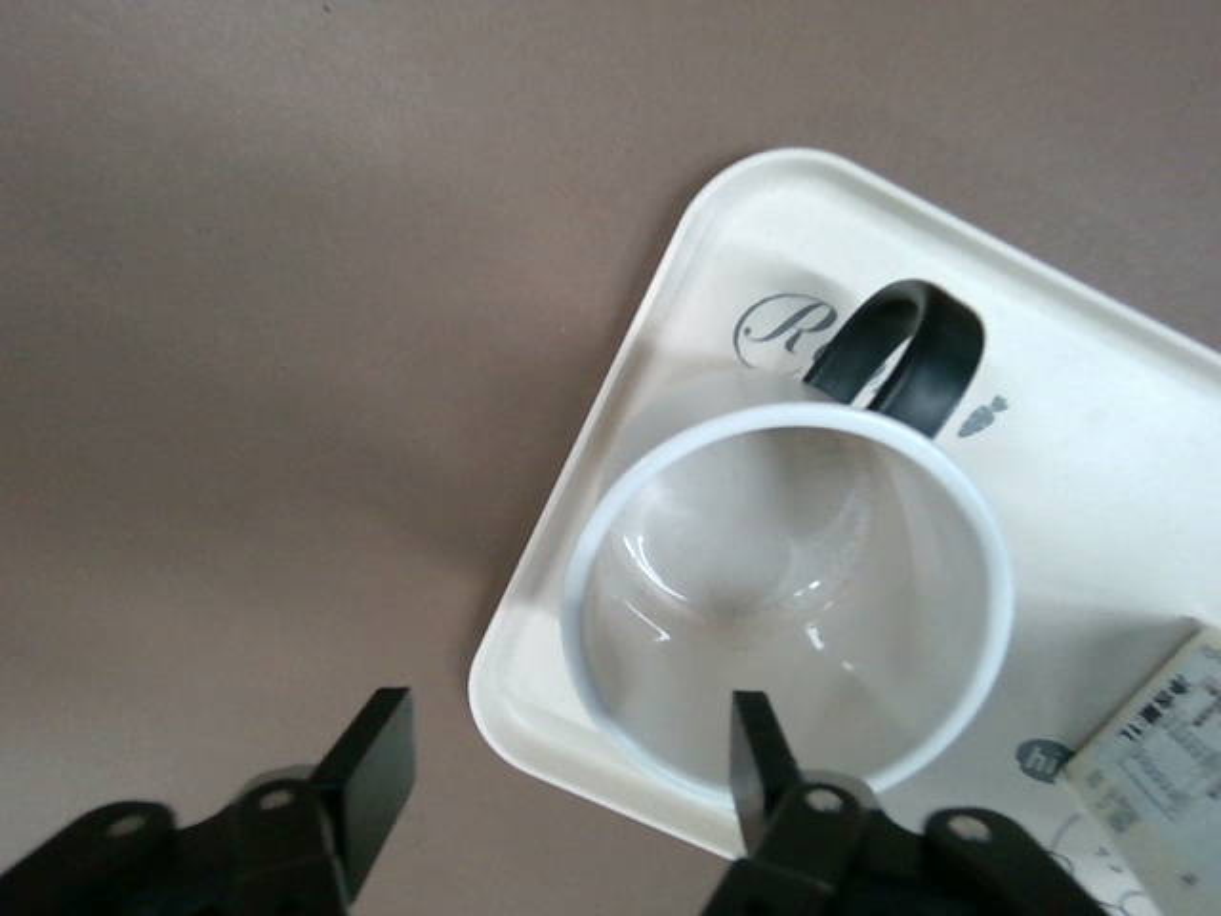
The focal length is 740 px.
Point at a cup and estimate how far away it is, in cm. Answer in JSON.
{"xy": [783, 542], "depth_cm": 24.2}
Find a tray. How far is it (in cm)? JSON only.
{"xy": [1082, 430], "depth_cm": 23.0}
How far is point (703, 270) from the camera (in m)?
0.22
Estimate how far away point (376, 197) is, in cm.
22.4
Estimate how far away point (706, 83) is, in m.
0.21
